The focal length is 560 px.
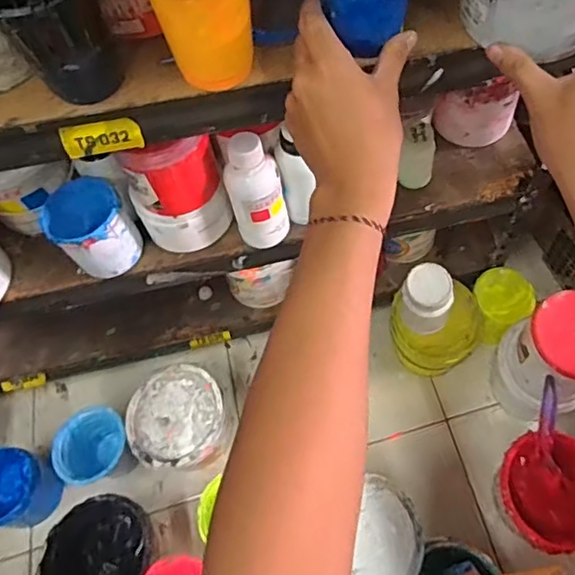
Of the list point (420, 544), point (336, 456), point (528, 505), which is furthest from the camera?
point (528, 505)

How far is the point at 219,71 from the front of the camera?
1.287 ft

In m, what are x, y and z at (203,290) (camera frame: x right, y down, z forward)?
(-0.122, -0.007, 0.885)

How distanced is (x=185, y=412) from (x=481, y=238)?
0.491m

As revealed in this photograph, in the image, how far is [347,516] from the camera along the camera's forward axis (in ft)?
1.034

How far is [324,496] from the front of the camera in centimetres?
30.8

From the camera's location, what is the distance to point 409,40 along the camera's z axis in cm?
37.7

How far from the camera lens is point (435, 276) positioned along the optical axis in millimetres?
713

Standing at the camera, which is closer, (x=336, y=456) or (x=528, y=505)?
(x=336, y=456)

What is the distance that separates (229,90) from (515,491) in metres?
0.666

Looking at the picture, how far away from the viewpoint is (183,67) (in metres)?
0.391

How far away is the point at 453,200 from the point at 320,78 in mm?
350

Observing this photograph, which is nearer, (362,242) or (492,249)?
(362,242)

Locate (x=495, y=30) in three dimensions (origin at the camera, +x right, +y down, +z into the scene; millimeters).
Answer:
(155, -190, 369)

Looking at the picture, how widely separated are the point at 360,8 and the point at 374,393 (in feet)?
2.097

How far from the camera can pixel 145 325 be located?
0.886 meters

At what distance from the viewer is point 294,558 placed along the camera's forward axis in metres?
0.295

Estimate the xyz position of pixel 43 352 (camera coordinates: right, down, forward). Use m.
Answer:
(-0.342, 0.078, 0.870)

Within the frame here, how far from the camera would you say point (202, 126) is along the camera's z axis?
450mm

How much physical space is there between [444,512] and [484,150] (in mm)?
494

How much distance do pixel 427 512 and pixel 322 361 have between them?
1.927 feet

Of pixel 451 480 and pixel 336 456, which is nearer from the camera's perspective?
pixel 336 456

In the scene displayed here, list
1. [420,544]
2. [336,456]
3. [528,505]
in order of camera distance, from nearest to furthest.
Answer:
[336,456] → [420,544] → [528,505]
